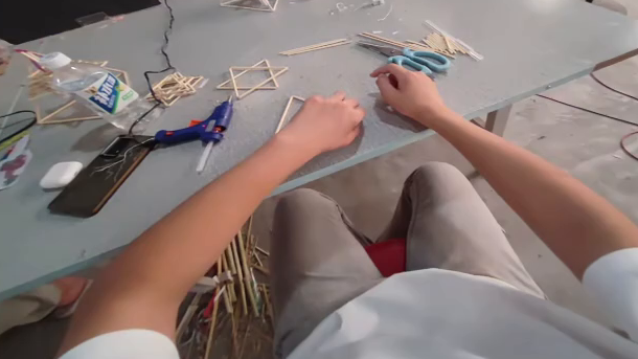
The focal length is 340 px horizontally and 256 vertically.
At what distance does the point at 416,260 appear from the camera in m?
0.657

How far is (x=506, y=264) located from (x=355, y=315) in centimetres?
27.2

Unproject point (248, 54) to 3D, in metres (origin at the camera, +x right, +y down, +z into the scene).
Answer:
(-0.158, -0.351, 0.695)

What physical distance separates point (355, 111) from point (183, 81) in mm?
424

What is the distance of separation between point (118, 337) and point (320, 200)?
1.691 feet

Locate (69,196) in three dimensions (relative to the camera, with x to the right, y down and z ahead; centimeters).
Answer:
(-36.5, 2.2, 58.9)

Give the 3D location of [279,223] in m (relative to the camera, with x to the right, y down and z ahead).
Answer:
(-0.075, 0.107, 0.767)

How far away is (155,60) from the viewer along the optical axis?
0.755m

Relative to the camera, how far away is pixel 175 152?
0.590 meters

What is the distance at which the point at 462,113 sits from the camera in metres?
0.468

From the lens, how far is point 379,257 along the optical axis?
749 mm

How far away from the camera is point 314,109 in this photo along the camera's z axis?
0.425 m

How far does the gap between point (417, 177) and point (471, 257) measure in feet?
0.833

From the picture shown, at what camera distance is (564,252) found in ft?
1.063

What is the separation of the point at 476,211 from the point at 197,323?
0.989m

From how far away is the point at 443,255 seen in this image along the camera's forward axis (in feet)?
2.050

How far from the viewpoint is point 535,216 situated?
339mm
